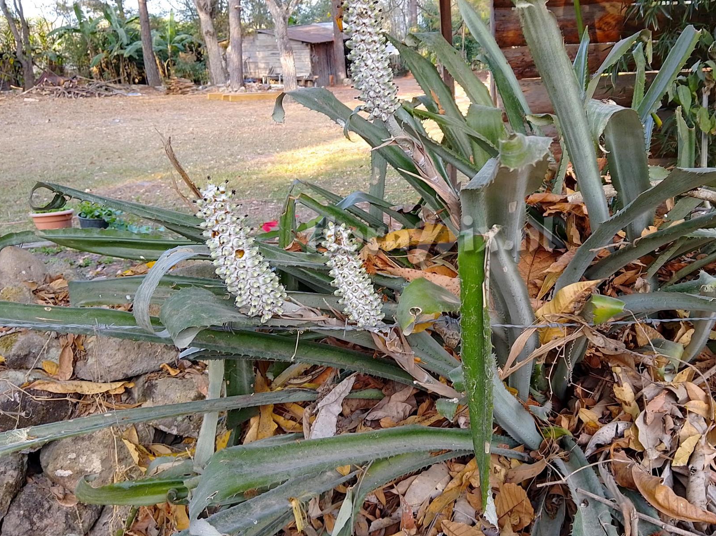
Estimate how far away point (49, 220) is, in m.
2.711
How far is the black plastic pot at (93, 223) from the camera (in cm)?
288.7
